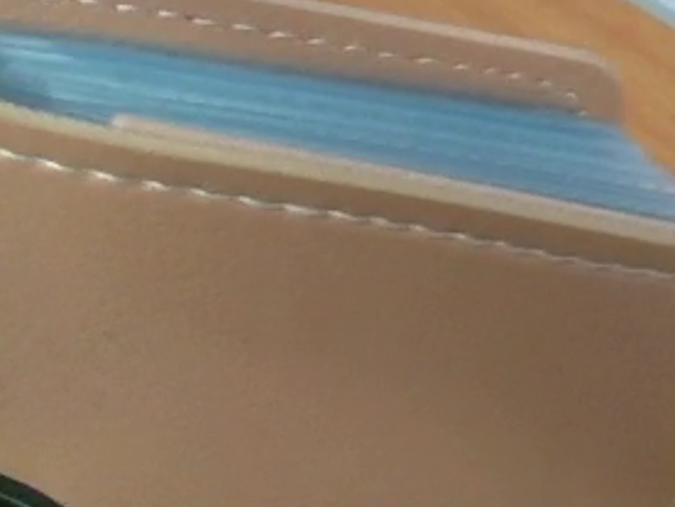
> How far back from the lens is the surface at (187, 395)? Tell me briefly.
In camera coordinates, the surface at (187, 395) has a depth of 3.0 in.
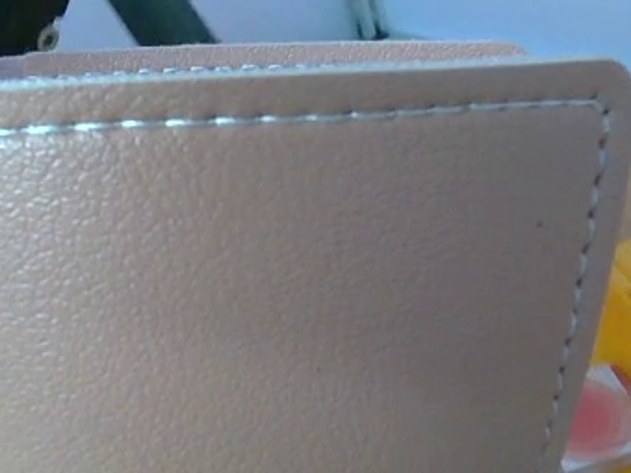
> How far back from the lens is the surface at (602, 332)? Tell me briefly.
In camera coordinates, the surface at (602, 332) has a depth of 16.9 in.
